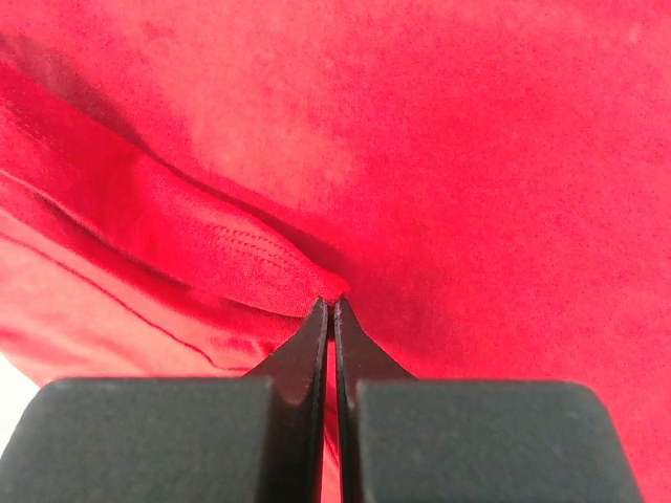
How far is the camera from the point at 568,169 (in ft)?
0.413

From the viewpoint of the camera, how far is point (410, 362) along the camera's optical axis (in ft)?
0.541

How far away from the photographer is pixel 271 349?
0.184 metres

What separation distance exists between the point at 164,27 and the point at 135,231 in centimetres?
8.8

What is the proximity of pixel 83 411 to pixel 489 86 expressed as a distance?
13.5 centimetres

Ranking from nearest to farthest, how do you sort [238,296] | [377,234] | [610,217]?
[610,217] → [377,234] → [238,296]

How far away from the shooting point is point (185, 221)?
180mm

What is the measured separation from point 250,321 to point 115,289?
0.085 meters

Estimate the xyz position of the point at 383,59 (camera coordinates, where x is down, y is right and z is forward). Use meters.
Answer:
(-0.066, 0.016, 0.138)

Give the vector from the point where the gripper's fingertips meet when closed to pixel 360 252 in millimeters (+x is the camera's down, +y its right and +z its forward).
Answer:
(-21, 11, 12)

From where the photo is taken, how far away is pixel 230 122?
0.557 feet

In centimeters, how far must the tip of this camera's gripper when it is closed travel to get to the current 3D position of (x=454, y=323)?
4.6

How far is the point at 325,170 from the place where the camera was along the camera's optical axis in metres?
0.158

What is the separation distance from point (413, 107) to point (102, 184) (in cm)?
14.1

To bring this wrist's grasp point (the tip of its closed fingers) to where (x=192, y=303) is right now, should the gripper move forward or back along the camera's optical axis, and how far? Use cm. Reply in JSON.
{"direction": "forward", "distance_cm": 4.0}

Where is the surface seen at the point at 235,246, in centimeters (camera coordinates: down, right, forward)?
(-0.4, -4.3, 17.5)

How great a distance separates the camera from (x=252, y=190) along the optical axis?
0.569 ft

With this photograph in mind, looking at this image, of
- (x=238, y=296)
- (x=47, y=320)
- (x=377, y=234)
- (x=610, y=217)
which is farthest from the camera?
(x=47, y=320)

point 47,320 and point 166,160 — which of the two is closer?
point 166,160

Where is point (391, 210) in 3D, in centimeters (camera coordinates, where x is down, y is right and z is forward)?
(-1.7, 2.0, 15.1)

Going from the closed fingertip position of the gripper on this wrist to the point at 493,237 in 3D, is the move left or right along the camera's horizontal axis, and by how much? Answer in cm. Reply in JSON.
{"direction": "right", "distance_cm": 5.5}

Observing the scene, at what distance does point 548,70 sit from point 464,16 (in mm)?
31

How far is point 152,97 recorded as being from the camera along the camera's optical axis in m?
0.181

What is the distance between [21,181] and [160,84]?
74 mm

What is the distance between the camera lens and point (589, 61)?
0.117 m

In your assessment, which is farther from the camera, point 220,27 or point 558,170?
point 220,27

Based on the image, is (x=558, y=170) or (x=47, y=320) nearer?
(x=558, y=170)
